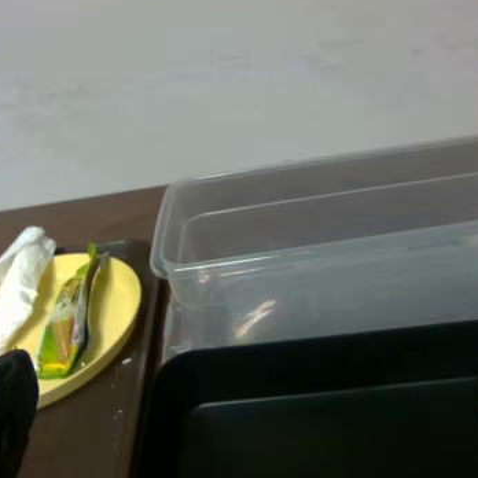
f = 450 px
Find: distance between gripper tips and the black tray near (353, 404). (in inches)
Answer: 8.1in
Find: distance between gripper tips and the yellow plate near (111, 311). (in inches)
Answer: 12.0in
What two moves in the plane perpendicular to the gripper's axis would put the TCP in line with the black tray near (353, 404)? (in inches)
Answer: right by 2.5in and down by 5.6in
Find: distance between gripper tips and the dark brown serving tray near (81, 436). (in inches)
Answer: 9.4in
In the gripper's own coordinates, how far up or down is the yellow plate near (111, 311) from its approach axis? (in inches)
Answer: down by 5.8in
